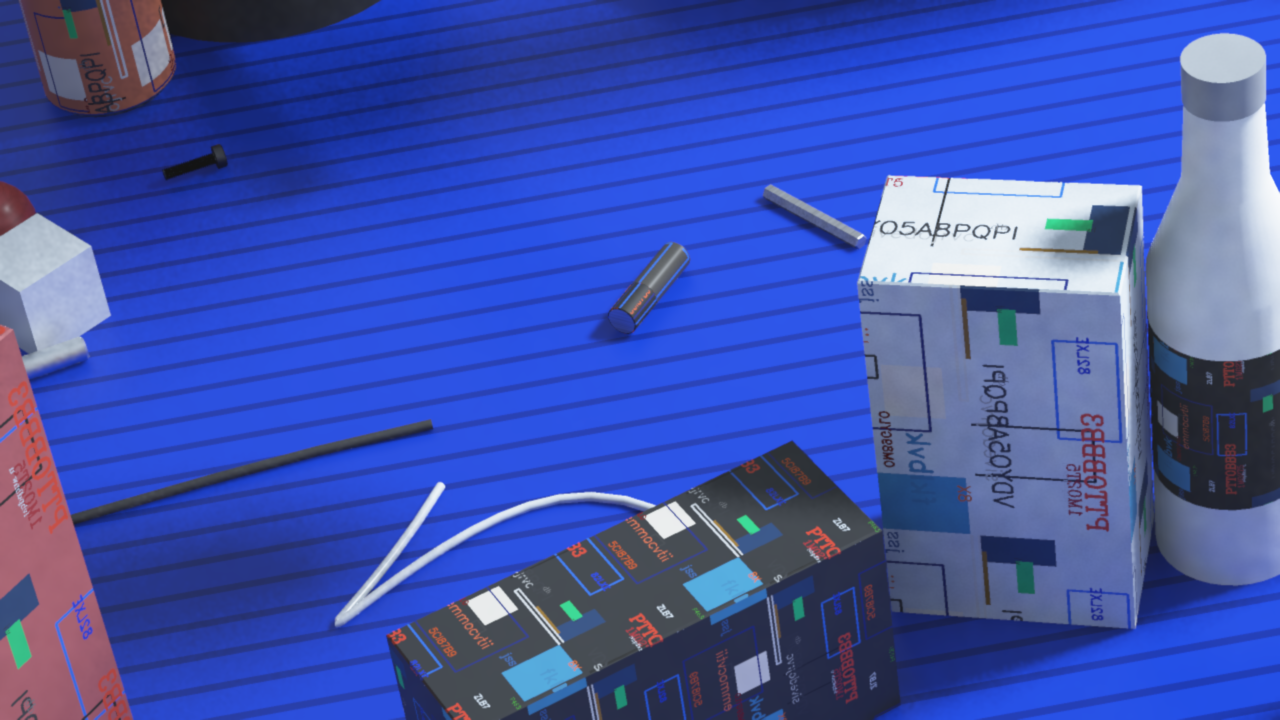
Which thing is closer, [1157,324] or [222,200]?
[1157,324]

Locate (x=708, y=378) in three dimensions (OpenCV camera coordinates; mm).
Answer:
(29, 8, 1500)

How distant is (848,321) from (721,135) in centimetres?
15.5

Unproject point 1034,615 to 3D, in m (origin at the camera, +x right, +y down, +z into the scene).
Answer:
(0.154, 0.099, 1.360)

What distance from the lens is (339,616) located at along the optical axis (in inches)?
55.46

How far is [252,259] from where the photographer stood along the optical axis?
1604mm

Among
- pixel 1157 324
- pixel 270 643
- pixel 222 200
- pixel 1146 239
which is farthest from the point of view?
pixel 222 200

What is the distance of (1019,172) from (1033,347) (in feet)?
1.063

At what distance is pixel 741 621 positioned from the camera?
1266 millimetres

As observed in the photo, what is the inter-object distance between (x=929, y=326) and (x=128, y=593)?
1.223 feet

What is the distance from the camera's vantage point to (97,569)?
1454mm

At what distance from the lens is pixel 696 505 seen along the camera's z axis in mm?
1300

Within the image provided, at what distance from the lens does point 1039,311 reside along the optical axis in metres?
1.260

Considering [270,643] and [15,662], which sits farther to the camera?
[270,643]

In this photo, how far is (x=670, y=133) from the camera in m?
1.639

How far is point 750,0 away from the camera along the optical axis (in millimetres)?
1716

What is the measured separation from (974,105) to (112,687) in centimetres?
51.2
